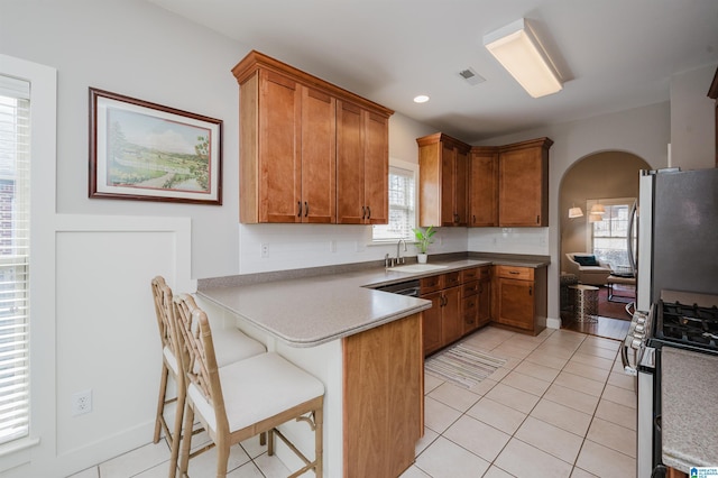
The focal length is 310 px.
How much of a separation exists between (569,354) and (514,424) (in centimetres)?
167

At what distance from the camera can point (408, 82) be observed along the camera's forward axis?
9.83 ft

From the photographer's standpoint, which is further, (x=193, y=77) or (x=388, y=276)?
(x=388, y=276)

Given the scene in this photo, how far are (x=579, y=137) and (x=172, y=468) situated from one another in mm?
5059

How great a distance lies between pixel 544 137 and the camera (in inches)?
165

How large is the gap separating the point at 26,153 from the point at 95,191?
324mm

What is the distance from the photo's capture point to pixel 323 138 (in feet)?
8.20

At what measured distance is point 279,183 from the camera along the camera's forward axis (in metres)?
2.26

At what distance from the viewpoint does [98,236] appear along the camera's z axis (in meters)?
1.80

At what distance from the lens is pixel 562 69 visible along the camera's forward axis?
2748 mm

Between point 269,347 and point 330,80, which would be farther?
point 330,80

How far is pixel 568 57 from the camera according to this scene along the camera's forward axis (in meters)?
2.56

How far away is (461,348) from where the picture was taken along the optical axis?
3.51 meters

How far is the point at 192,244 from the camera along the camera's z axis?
6.99ft

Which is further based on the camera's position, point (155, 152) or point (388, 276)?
point (388, 276)

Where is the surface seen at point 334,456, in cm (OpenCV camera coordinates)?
(-11, 97, 141)

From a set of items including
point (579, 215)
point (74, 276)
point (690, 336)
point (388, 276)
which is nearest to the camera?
point (690, 336)

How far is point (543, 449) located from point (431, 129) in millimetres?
3640

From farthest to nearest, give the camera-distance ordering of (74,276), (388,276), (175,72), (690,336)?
(388,276) → (175,72) → (74,276) → (690,336)

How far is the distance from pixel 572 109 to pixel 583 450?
3.50 m

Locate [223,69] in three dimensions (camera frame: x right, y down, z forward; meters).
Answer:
(-0.98, -1.23, 2.27)

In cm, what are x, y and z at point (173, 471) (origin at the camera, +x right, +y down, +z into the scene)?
(-90, 113, 153)

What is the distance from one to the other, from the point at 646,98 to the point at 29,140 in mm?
5123
